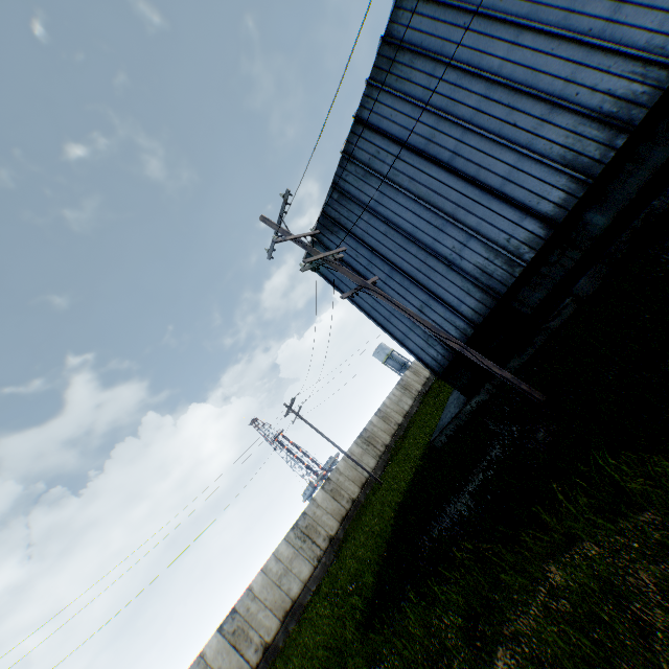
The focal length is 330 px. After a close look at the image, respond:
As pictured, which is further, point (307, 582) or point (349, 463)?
point (349, 463)

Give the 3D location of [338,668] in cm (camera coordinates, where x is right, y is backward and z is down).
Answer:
(10, -933, 931)

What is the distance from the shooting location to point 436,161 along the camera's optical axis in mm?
12805

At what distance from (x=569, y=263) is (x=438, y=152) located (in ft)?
20.4

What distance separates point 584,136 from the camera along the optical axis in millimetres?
9938

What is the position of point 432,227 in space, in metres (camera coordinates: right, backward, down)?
(3.97, -13.59, -4.35)

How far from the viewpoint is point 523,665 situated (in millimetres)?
4191

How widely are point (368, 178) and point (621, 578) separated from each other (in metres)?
15.1

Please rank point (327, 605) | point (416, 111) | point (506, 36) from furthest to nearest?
point (327, 605), point (416, 111), point (506, 36)

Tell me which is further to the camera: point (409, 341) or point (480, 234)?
point (409, 341)

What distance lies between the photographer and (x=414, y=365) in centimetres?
4634

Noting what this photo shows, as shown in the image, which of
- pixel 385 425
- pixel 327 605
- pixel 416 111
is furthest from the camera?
pixel 385 425

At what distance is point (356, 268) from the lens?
1656 centimetres

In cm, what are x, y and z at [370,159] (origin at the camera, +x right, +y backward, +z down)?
(159, -1476, -772)

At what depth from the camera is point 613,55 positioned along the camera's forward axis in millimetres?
9195

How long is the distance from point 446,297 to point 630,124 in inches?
283

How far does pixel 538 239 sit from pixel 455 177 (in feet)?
12.6

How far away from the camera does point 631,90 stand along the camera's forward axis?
9.10 metres

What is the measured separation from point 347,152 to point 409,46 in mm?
4352

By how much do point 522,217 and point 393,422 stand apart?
28327 millimetres

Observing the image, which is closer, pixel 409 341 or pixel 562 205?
pixel 562 205

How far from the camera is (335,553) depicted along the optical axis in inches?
945

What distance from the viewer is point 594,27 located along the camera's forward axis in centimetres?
931
